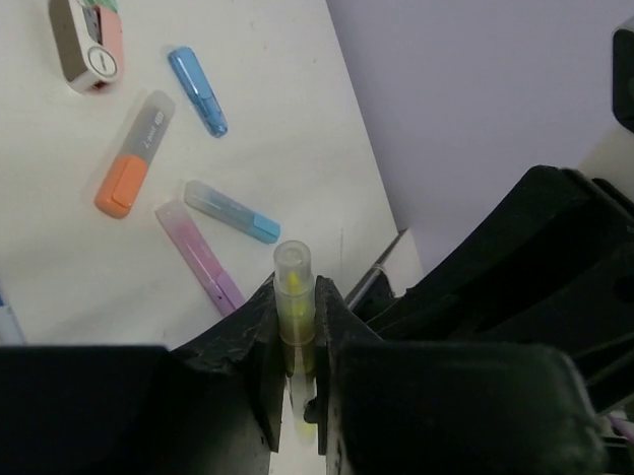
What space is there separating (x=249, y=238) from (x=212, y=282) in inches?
3.10

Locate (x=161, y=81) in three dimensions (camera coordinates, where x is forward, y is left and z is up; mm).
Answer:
(348, 136, 136)

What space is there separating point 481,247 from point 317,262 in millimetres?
372

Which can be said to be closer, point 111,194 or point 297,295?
point 297,295

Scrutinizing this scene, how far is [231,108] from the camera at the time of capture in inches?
16.61

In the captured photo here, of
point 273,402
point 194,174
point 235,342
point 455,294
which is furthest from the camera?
point 194,174

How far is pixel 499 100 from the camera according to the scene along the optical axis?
668mm

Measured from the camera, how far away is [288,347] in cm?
11.9

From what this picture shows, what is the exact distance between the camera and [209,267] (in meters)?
0.339

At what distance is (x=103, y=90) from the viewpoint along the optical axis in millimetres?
297

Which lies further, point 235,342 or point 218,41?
point 218,41

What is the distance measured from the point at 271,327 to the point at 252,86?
1.365 ft

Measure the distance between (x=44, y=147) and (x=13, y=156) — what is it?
0.019 metres

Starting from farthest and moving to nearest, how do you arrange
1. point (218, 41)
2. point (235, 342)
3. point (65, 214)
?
1. point (218, 41)
2. point (65, 214)
3. point (235, 342)

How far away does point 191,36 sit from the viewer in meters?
0.392

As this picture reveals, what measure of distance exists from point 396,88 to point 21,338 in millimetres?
685

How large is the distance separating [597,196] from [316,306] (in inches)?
3.82

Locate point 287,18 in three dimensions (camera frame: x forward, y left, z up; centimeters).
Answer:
(56.7, 4.3, 31.2)

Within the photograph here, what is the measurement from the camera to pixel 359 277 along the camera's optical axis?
0.603 metres

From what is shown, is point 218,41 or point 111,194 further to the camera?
point 218,41

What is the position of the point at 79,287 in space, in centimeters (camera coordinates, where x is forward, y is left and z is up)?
(25.6, 15.3, -3.3)

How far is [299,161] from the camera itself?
0.517 metres

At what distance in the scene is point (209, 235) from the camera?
1.183 feet
